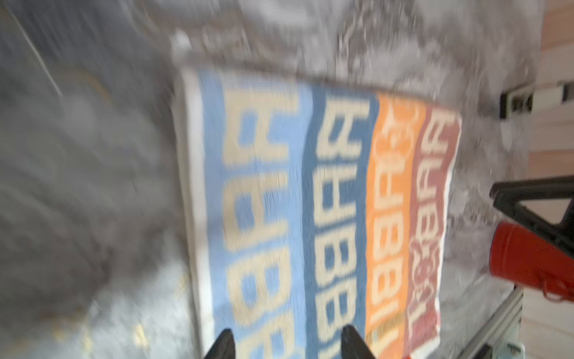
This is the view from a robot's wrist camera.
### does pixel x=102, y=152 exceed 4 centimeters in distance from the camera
Yes

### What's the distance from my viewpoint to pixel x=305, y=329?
Roughly 16.6 centimeters

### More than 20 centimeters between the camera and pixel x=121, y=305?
No

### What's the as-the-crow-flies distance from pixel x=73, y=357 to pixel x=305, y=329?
Roughly 12.2 centimeters

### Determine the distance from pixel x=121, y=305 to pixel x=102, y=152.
Roughly 6.3 centimeters

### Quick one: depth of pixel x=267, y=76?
Roughly 14.7 centimeters

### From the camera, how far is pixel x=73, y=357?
Roughly 10.1 centimeters

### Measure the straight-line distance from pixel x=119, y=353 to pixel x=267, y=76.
Roughly 14.6 centimeters

